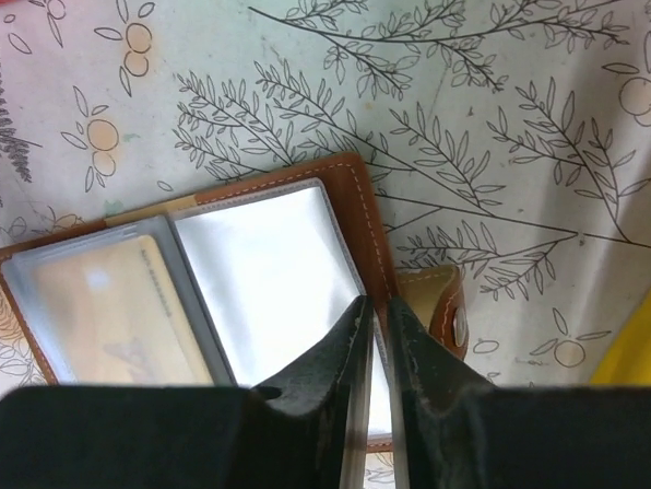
If I'm looking through this camera, how far away is the surface at (368, 299)? In cm, please. Leave out the unit.
14.4
If I'm looking through this camera, how far away is the surface at (414, 103)? In cm, please. Leave out the unit.
13.5
If I'm looking through this camera, how far away is the surface at (468, 329)? In cm, please. Leave out the unit.
14.8
If I'm looking through this camera, how far away is the surface at (554, 243)? In cm, please. Leave out the unit.
13.1
If I'm looking through this camera, how far away is the surface at (639, 173)? In cm, please. Leave out the unit.
11.8
If I'm looking through this camera, how far away is the surface at (434, 94)? In cm, please. Leave out the unit.
13.2
